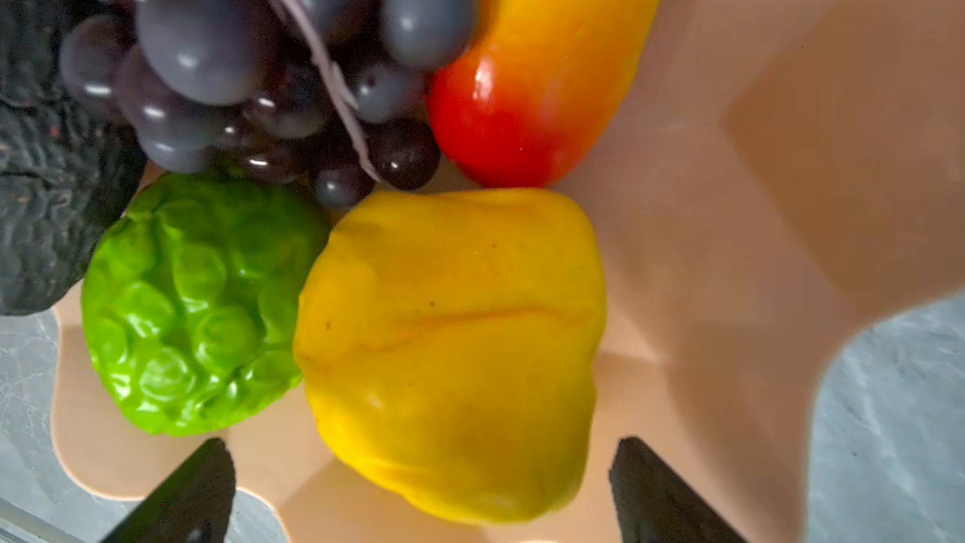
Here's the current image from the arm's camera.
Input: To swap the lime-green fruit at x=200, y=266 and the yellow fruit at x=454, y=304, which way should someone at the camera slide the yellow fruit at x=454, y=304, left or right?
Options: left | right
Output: left
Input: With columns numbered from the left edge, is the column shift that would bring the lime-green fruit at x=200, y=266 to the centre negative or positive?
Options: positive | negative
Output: positive
